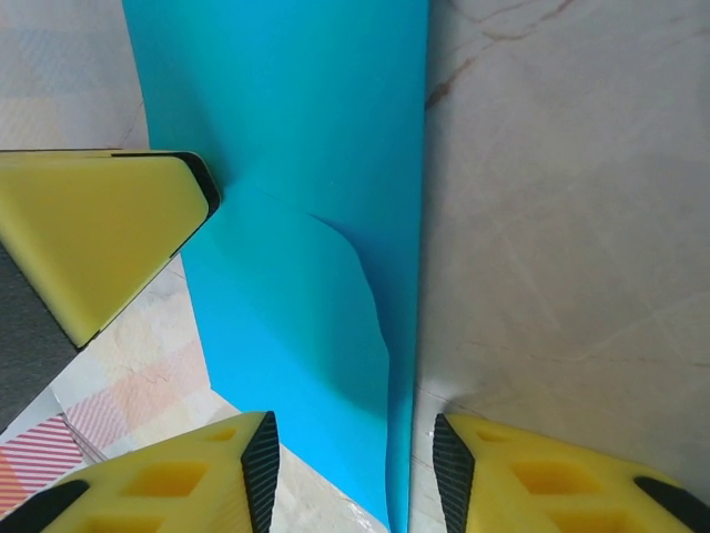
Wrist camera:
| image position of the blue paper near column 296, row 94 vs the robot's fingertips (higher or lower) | higher |
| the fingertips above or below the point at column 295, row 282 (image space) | below |
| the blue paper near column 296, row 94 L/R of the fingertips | left |
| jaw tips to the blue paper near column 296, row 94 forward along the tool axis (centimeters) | 2.0 |
